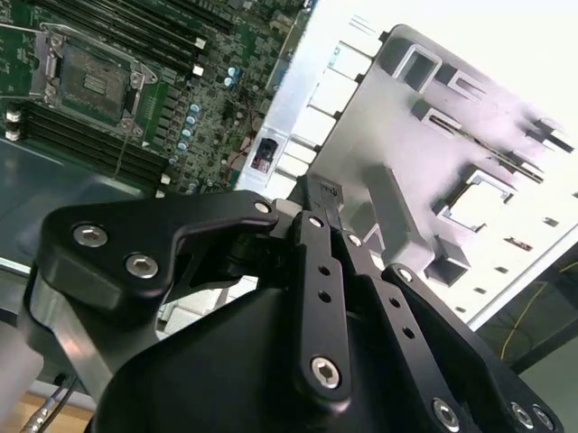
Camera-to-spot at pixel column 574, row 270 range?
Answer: 55.6 inches.
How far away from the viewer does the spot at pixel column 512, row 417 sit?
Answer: 3.0 inches.
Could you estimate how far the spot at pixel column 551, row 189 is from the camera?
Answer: 15.1 inches.
